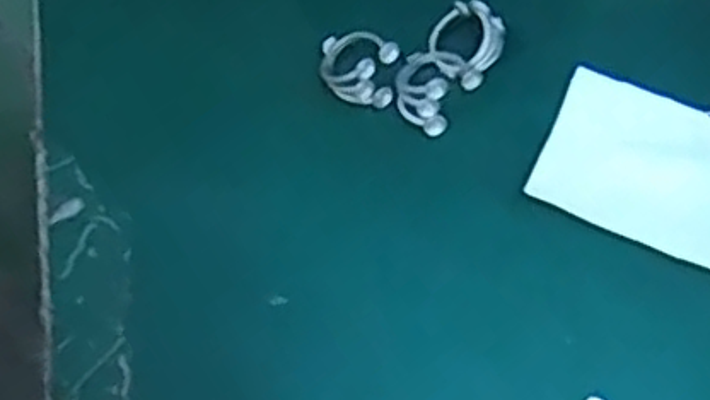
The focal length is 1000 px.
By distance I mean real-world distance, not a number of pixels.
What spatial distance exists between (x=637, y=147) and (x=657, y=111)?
0.015 meters

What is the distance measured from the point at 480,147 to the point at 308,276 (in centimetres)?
6.3

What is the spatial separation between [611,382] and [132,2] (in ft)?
0.610

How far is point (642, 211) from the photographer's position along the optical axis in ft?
0.923

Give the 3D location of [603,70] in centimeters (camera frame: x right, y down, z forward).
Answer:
(7.6, -3.9, 30.2)

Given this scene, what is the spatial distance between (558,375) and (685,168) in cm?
7.3

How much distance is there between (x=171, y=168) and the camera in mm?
289

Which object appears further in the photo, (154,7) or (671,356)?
(154,7)

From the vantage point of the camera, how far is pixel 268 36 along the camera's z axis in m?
0.307

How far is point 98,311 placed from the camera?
0.887 feet

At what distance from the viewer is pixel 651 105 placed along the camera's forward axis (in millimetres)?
297

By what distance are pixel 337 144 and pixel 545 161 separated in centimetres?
6.1

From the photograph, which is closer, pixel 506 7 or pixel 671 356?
pixel 671 356

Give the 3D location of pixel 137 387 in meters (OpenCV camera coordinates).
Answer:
(-0.057, 0.049, 0.263)

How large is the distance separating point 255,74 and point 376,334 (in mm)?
88

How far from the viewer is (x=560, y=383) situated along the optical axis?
0.867 feet

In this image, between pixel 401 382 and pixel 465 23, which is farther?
pixel 465 23

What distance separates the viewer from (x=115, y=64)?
30.6 cm

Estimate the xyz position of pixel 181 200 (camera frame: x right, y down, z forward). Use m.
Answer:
(-0.049, 0.000, 0.284)

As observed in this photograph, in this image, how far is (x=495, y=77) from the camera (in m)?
0.298

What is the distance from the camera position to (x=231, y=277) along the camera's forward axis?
275 mm
